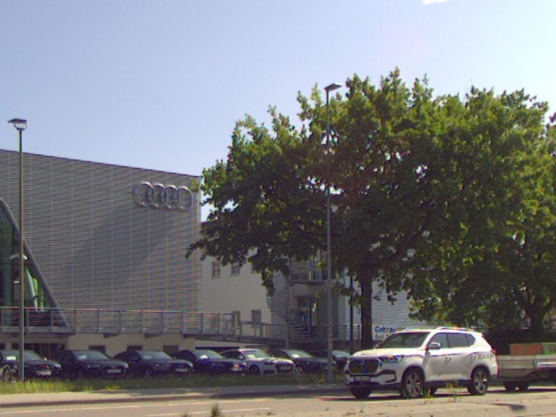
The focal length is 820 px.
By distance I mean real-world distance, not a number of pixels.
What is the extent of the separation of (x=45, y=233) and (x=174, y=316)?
9.54 metres

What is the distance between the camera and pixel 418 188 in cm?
2856

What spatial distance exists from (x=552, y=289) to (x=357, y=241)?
10.8 m

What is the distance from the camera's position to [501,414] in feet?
45.8

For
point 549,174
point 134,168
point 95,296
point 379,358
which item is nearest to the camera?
point 379,358

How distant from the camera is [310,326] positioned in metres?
62.1

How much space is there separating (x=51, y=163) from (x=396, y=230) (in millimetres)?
22528

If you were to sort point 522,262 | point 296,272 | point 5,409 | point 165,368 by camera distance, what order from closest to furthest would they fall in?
1. point 5,409
2. point 165,368
3. point 522,262
4. point 296,272

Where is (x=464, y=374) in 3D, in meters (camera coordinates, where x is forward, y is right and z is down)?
(22.94, 5.04, 4.40)

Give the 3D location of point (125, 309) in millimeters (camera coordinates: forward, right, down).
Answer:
(46269, -8823, 5490)

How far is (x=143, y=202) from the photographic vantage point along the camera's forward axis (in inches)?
1895

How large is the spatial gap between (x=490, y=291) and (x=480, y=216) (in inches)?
618

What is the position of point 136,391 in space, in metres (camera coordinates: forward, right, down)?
(21.41, -3.79, 4.70)

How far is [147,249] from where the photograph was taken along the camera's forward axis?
47948mm

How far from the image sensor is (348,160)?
30.0 meters

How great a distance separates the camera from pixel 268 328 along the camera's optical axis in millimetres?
59353

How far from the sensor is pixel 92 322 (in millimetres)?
43166

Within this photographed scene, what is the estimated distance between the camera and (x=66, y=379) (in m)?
23.4

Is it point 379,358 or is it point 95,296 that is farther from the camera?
point 95,296

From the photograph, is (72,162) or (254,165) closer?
(254,165)

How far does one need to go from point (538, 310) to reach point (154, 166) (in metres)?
22.5

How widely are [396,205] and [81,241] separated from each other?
74.1ft

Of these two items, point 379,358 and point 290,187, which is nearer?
point 379,358
